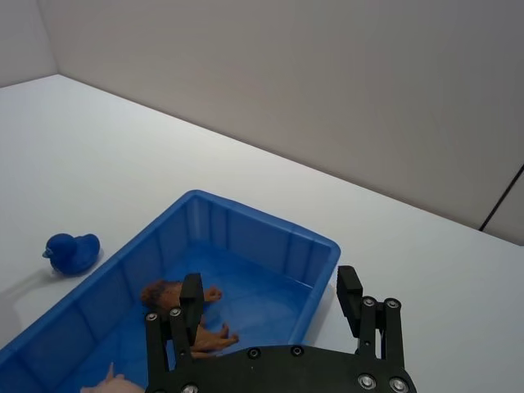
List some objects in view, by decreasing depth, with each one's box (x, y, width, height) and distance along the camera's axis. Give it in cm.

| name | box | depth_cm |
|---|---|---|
| blue plastic bin | [0, 191, 340, 202] | 36.1 |
| blue rubber duck | [43, 233, 57, 43] | 33.1 |
| brown toy animal | [141, 280, 98, 79] | 29.2 |

